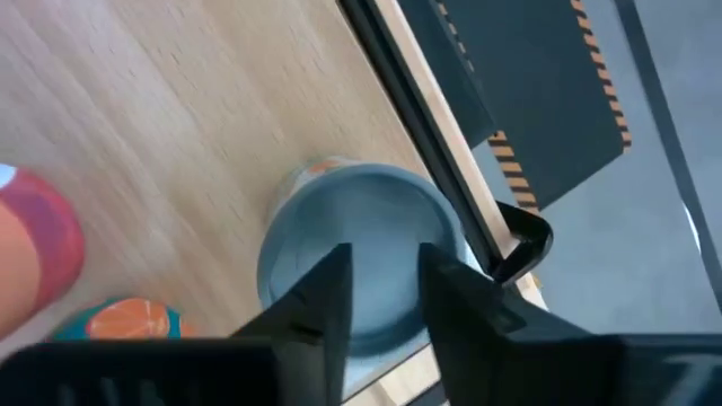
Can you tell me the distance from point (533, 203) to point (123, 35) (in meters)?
1.257

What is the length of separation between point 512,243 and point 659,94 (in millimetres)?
1357

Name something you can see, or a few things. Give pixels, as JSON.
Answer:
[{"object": "shelved can", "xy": [355, 244]}]

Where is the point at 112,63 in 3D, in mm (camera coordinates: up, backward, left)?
(55, -144, 97)

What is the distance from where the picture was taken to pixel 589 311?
1.379 meters

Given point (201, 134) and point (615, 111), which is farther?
point (615, 111)

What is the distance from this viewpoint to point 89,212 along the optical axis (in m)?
0.150

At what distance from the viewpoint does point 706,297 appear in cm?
147.6

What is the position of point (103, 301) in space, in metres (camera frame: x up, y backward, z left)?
(-0.042, -0.156, 0.109)

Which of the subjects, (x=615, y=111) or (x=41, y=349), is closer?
(x=41, y=349)

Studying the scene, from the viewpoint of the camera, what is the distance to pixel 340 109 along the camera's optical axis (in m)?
0.164

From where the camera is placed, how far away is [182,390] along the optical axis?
36 millimetres

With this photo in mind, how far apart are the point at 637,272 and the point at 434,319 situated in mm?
1688

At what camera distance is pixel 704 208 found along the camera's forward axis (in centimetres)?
139.8

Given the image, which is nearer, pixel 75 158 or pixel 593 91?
pixel 75 158

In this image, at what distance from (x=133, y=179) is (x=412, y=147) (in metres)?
0.121

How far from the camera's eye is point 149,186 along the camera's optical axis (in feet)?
0.504

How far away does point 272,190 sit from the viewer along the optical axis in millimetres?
164
